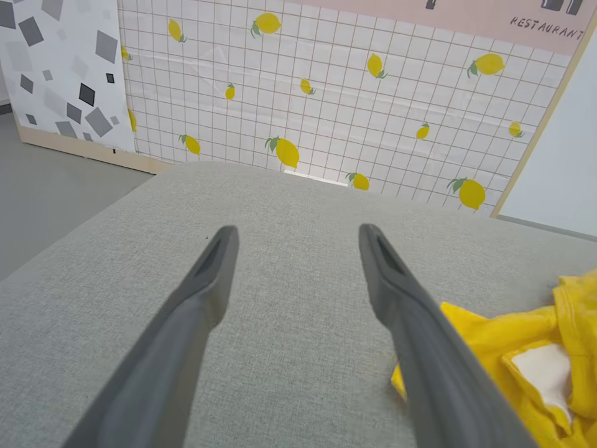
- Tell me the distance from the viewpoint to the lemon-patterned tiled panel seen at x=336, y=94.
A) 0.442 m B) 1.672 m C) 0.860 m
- C
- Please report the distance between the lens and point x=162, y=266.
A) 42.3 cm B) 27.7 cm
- B
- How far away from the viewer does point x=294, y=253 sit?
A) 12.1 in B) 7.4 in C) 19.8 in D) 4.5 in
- A
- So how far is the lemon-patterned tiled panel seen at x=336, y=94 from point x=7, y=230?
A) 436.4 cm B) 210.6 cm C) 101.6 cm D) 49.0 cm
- C
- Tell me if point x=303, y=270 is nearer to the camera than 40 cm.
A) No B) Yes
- B
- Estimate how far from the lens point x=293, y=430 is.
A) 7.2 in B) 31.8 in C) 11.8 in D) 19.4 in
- A
